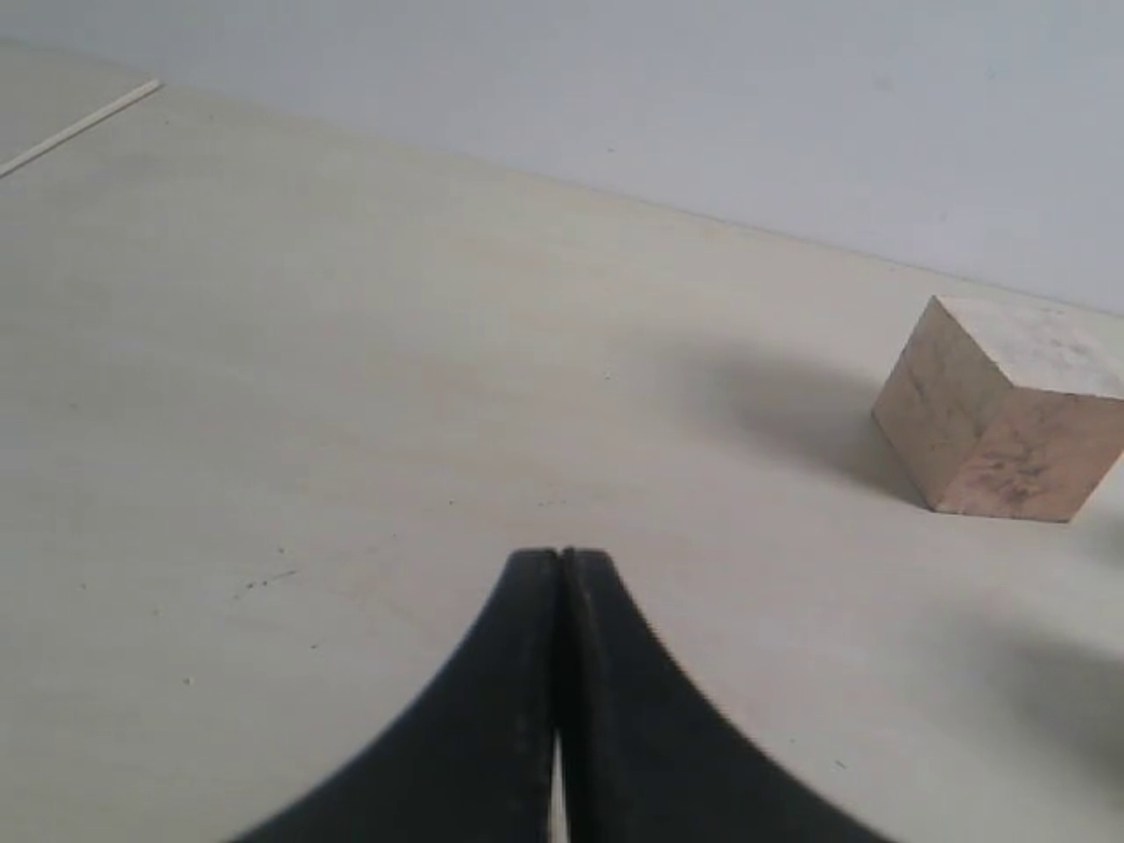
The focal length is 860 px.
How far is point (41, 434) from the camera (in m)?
0.36
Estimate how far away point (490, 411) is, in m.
0.42
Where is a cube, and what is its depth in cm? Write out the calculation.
Location: (1001, 413)
Edge pixels: (990, 515), (1009, 304)
Apparent size = sqrt((1009 - 990)**2 + (515 - 304)**2) = 212 px
Real size ~ 10.3 cm
Depth = focal length * real size / apparent size = 860 * 10.3 / 212 = 41.8 cm
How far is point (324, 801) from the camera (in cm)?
6.2
